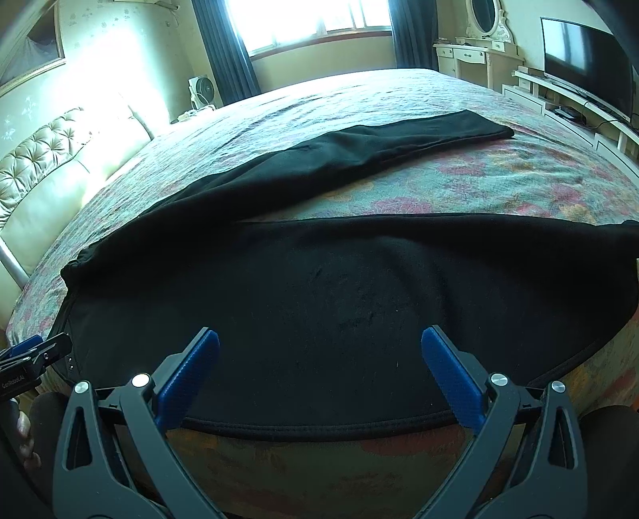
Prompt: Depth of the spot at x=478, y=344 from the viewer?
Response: 12.3 centimeters from the camera.

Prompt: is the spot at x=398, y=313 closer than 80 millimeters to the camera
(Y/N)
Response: N

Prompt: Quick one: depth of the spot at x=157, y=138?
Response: The spot at x=157, y=138 sits about 121.2 centimeters away.

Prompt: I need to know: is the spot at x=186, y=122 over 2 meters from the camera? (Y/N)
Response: N

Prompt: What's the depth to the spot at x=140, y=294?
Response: 22.0 centimeters from the camera.

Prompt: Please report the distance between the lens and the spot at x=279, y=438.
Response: Roughly 11.0 centimeters from the viewpoint.

